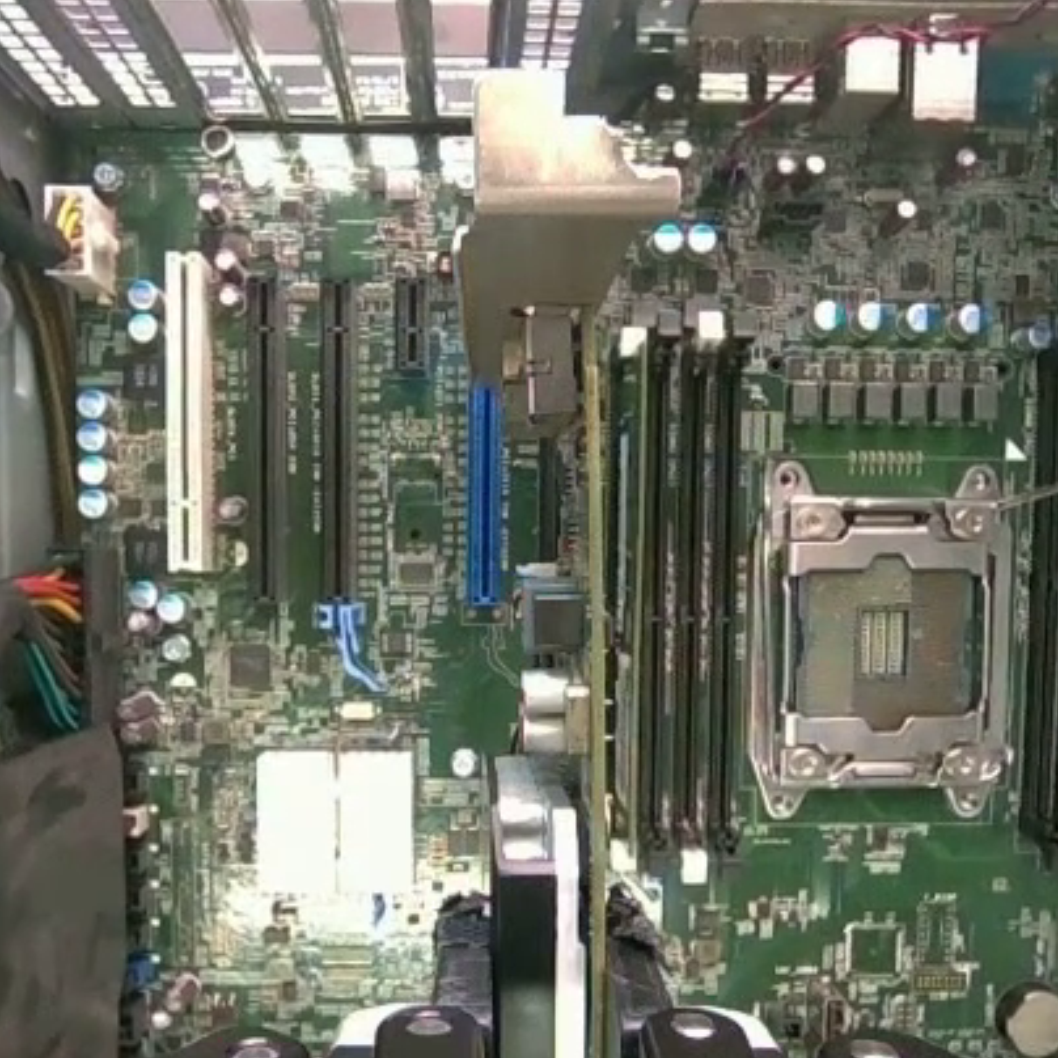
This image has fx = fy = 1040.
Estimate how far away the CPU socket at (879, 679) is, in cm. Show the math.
Actual size ≈ 8.3 cm
Edge pixels: (878, 785), (881, 497)
Apparent size = sqrt((881 - 878)^2 + (785 - 497)^2) = 288 px
Depth = focal length * actual size / apparent size = 1040 * 8.3 / 288 = 30.0 cm
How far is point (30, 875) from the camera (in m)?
0.219
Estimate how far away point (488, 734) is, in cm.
29.9
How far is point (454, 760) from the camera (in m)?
0.298
